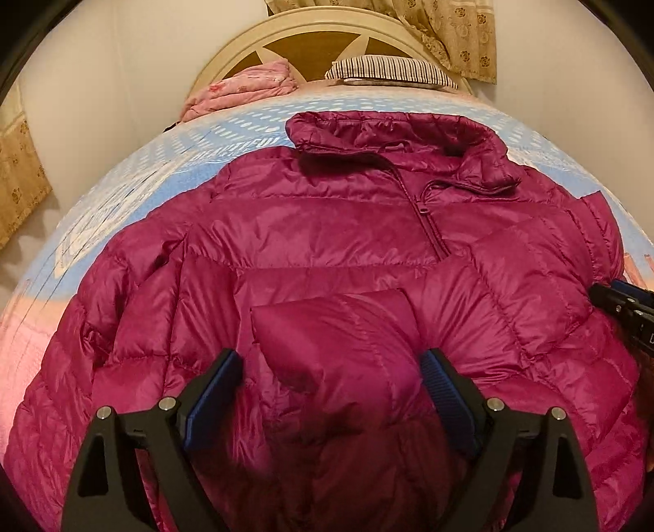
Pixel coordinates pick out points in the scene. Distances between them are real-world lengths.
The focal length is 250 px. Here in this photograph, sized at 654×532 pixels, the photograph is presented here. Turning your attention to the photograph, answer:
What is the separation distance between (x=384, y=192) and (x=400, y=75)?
1165mm

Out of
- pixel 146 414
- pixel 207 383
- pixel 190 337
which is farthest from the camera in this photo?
pixel 190 337

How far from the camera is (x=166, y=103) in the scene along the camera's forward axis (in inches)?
46.22

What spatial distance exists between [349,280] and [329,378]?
5.9 centimetres

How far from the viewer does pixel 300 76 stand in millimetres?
1128

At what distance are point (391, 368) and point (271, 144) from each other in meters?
0.392

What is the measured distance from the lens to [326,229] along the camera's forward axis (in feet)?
0.520

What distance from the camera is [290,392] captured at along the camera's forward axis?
0.093 meters

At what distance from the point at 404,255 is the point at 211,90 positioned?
1288mm

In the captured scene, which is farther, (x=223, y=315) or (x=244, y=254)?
(x=244, y=254)

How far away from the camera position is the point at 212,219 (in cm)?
16.0

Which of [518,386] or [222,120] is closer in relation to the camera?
[518,386]

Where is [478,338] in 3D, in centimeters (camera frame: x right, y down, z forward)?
(7.1, 2.6, 10.3)

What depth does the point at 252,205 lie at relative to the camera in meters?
0.173

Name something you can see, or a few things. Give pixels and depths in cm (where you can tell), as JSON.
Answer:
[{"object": "magenta puffer jacket", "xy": [327, 228], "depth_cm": 15.9}, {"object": "headboard", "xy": [310, 29]}]

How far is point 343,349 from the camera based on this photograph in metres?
0.092

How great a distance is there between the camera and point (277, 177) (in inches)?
7.64

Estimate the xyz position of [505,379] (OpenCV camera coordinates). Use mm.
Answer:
(83, 46, 91)
